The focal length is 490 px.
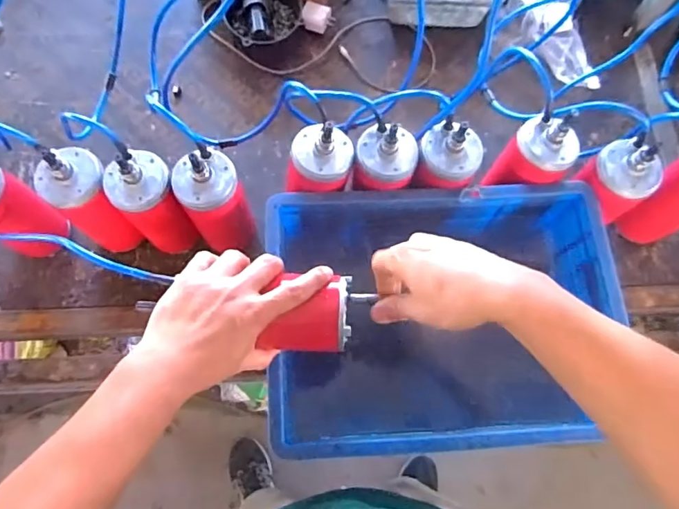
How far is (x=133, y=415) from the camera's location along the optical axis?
36.7cm

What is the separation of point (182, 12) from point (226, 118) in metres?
0.22

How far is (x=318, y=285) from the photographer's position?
0.47 m

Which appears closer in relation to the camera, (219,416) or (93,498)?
(93,498)

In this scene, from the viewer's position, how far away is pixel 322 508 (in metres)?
0.49

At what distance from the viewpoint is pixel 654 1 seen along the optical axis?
30.08 inches

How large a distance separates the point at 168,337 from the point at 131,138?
46.7 cm

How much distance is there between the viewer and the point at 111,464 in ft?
1.15

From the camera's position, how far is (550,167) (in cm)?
58.0

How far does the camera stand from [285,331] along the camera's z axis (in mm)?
497

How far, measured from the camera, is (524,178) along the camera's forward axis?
0.60 metres

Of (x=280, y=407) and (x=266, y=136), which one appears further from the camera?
(x=266, y=136)

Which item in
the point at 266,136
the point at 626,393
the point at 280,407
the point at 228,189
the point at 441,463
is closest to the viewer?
the point at 626,393

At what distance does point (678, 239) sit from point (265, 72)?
2.289 feet

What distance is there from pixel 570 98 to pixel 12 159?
882 mm

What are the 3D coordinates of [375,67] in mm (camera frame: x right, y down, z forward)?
(60, -314, 821)

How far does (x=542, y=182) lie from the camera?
598 millimetres

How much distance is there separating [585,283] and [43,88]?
861 millimetres

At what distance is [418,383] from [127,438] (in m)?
0.40

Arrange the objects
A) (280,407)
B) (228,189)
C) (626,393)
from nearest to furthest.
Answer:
(626,393), (280,407), (228,189)

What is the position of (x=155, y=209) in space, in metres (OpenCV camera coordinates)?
(-0.217, -0.053, 0.578)

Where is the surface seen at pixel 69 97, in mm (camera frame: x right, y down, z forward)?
(-436, -254, 791)

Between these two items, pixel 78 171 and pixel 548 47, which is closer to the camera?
pixel 78 171
